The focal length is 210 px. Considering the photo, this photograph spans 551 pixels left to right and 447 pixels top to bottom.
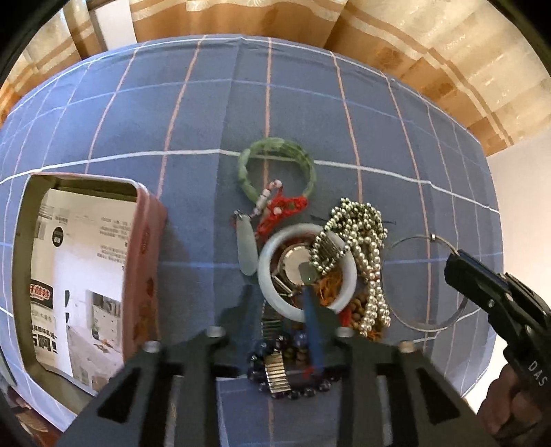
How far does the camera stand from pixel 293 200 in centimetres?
14.8

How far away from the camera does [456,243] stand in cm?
21.6

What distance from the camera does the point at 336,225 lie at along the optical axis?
169 mm

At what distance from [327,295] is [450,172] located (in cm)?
28.3

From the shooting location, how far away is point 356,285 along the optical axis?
170 millimetres

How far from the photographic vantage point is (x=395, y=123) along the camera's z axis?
214 millimetres

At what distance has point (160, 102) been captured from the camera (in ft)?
0.51

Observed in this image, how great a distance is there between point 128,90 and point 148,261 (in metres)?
0.20

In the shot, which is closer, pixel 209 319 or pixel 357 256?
pixel 209 319

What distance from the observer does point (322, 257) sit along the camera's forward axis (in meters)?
0.16

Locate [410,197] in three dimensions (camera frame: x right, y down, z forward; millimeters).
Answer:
(148, -44, 200)

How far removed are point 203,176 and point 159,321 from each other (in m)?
0.12

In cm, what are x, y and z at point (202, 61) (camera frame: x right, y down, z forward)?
(-8.5, -20.0, 16.7)

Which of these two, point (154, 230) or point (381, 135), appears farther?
point (381, 135)

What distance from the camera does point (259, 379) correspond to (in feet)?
0.45

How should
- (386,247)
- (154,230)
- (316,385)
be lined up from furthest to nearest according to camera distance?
1. (386,247)
2. (316,385)
3. (154,230)

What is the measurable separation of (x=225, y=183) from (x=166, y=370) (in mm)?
137

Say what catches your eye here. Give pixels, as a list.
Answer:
- white bangle [307, 272]
